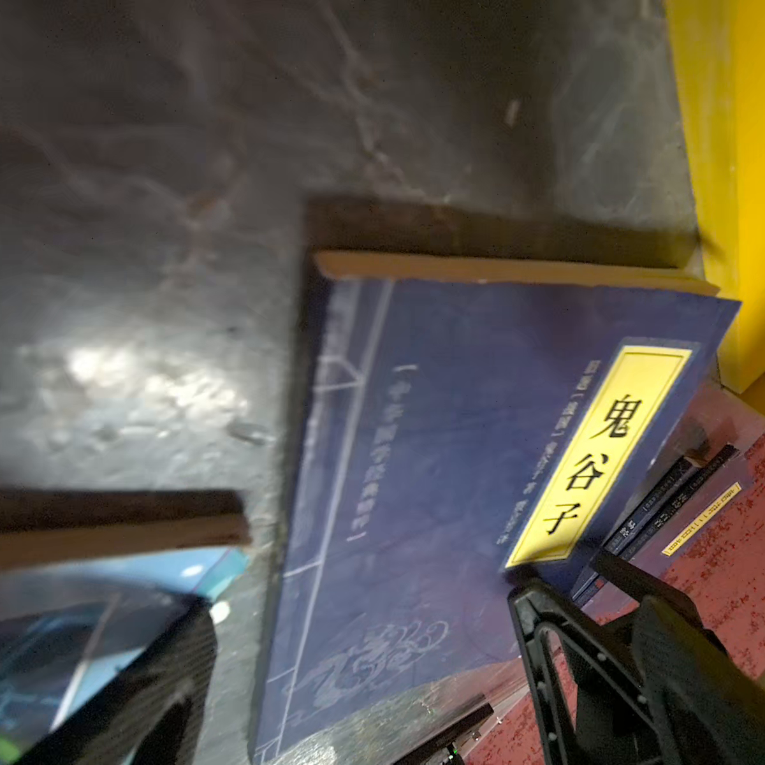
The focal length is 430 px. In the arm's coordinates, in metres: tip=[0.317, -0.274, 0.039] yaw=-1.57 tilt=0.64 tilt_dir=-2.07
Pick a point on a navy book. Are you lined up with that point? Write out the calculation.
Navy book: at (504, 386)
Going straight down, the gripper lands at: (370, 538)
Gap right in the picture: about 0.037 m
Gap up in the picture: about 0.032 m
Picture right, in the arm's axes = (cos(yaw), sin(yaw)) = (cos(-1.57), sin(-1.57)) = (0.001, -1.000)
Picture up, in the arm's axes = (-sin(yaw), cos(yaw)) = (1.000, 0.001)
Move = gap right * picture right + gap up * picture up = 0.037 * (0.001, -1.000) + 0.032 * (1.000, 0.001) = (0.032, -0.037) m
Target = tip + move = (0.317, -0.274) + (0.032, -0.037) = (0.349, -0.311) m
Distance to move = sqrt(0.032^2 + (-0.037)^2) = 0.049 m
Lined up (within 0.02 m)? 0.049 >= 0.02, so no
